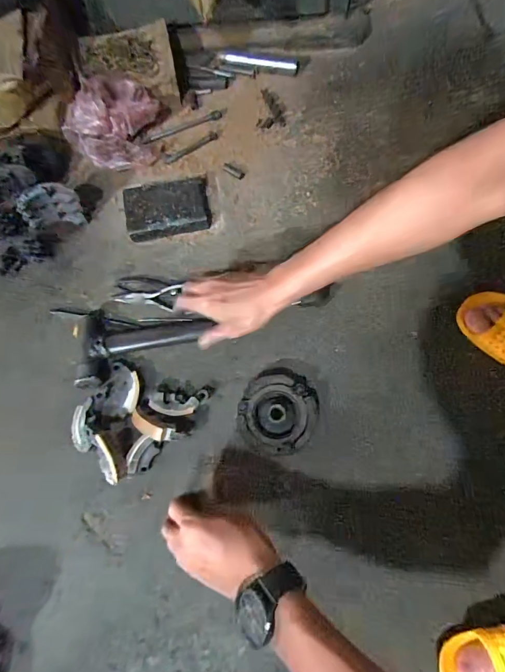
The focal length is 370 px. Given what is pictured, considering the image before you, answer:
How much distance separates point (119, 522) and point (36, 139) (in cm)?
63.1

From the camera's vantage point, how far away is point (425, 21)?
88.3 cm

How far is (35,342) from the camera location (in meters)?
0.53

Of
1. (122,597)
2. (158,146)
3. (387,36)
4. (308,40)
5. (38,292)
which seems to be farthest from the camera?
(387,36)

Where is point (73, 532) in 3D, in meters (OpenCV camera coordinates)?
(-0.209, 0.231, 0.444)

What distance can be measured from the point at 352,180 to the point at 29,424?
2.046 ft

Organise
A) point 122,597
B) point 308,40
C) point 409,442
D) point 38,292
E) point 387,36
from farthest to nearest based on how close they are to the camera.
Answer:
point 387,36
point 308,40
point 38,292
point 409,442
point 122,597

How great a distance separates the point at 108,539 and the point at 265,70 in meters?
0.85

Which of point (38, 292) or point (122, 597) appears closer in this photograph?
point (122, 597)

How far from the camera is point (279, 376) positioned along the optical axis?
1.586 ft

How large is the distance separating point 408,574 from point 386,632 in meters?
0.06

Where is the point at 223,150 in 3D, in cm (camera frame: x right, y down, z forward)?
(-5.1, -33.4, 65.7)

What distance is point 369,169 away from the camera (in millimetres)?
647

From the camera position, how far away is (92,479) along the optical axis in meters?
0.47

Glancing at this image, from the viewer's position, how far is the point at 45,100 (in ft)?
2.03

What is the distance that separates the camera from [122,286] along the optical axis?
0.57m

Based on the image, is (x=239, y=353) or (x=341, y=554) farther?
(x=239, y=353)

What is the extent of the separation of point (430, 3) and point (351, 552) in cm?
117.4

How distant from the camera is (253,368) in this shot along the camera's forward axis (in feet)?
1.67

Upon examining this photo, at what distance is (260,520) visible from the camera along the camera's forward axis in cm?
43.8

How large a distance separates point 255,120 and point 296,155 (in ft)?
0.37

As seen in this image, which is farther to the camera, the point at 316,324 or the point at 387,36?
the point at 387,36

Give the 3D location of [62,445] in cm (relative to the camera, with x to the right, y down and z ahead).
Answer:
(-24.1, 13.9, 48.0)
